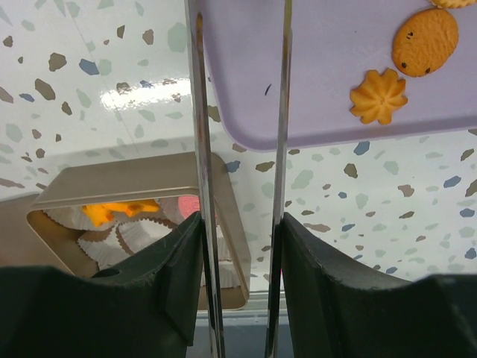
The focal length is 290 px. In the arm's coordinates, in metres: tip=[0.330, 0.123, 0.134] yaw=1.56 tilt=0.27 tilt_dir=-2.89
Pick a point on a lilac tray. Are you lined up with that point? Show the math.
Lilac tray: pixel (343, 37)
Spot straight below the gripper: (253, 121)
Gap right in the picture ≈ 0.063 m
Gap up in the picture ≈ 0.066 m
Picture right, in the arm's axes = (cos(yaw), sin(yaw)) = (cos(1.56), sin(1.56)) = (0.011, 1.000)
Picture up, in the arm's axes = (-sin(yaw), cos(yaw)) = (-1.000, 0.011)
Move = gap right × picture right + gap up × picture up = 0.063 × (0.011, 1.000) + 0.066 × (-1.000, 0.011) = (-0.065, 0.064) m
New position = tip + move = (0.330, 0.123) + (-0.065, 0.064) = (0.265, 0.187) m
Distance to move = √((-0.065)² + 0.064²) = 0.091 m
Lined up (within 0.02 m)? 0.091 ≥ 0.02, so no
